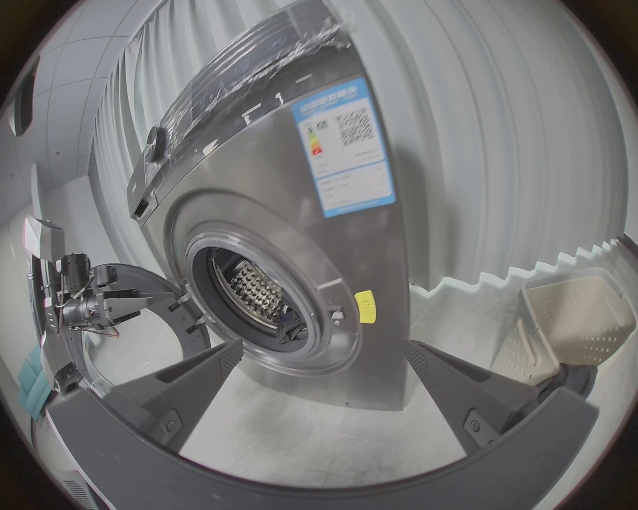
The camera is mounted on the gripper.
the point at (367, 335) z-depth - 0.240 m
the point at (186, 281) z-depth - 0.372 m
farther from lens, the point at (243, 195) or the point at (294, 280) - the point at (294, 280)
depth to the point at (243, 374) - 0.666 m
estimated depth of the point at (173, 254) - 0.331 m
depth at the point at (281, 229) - 0.199 m
